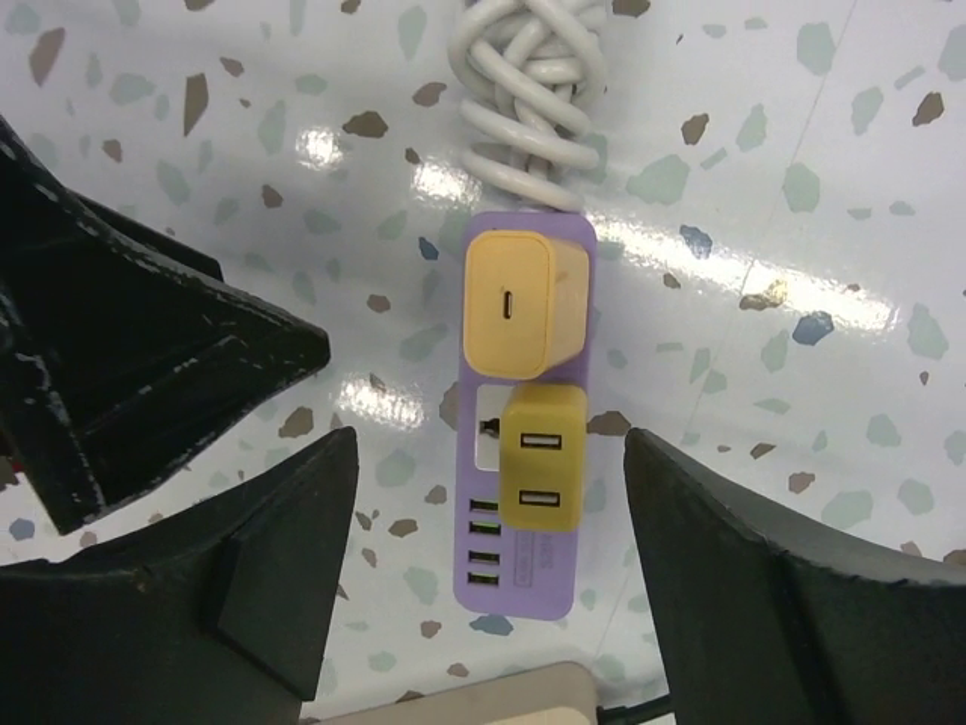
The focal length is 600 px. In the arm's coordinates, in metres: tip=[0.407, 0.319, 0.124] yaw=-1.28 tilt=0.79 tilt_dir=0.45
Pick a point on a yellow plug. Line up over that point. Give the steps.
Yellow plug: pixel (545, 414)
Going straight down, the gripper lands at: (506, 421)
Offset right in the picture ≈ 0.011 m
Offset up in the picture ≈ 0.002 m
Picture right, in the arm's axes = (cos(yaw), sin(yaw)) = (cos(-1.28), sin(-1.28)) = (0.287, -0.958)
Picture up, in the arm's axes = (-sin(yaw), cos(yaw)) = (0.958, 0.287)
Move = offset right × picture right + offset up × picture up = 0.011 × (0.287, -0.958) + 0.002 × (0.958, 0.287) = (0.005, -0.010) m
New position = tip + move = (0.407, 0.319) + (0.005, -0.010) = (0.412, 0.309) m
Distance to move = √(0.005² + (-0.010)²) = 0.011 m
Lined up already (within 0.02 m)? 0.011 < 0.02, so yes
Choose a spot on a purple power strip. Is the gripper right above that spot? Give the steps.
Purple power strip: pixel (535, 570)
Going straight down, the gripper lands at: (506, 421)
Offset right in the picture ≈ 0.005 m
Offset up in the picture ≈ -0.068 m
Picture right, in the arm's axes = (cos(yaw), sin(yaw)) = (cos(-1.28), sin(-1.28)) = (0.287, -0.958)
Picture up, in the arm's axes = (-sin(yaw), cos(yaw)) = (0.958, 0.287)
Move = offset right × picture right + offset up × picture up = 0.005 × (0.287, -0.958) + (-0.068) × (0.958, 0.287) = (-0.064, -0.024) m
New position = tip + move = (0.407, 0.319) + (-0.064, -0.024) = (0.343, 0.295) m
Distance to move = √((-0.064)² + (-0.024)²) = 0.068 m
Lined up (within 0.02 m)? 0.068 ≥ 0.02, so no
